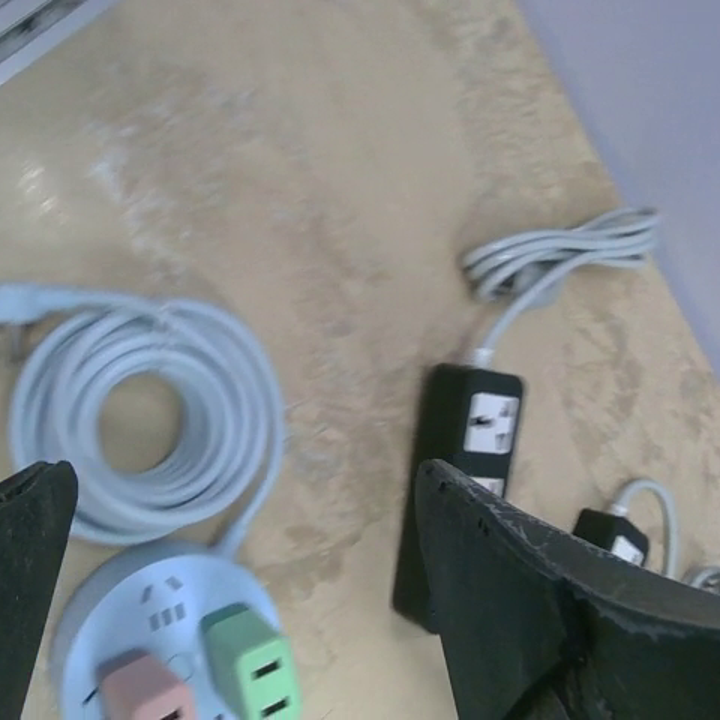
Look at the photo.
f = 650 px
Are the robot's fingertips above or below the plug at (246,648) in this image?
Above.
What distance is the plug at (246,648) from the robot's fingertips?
Approximately 0.153 m.
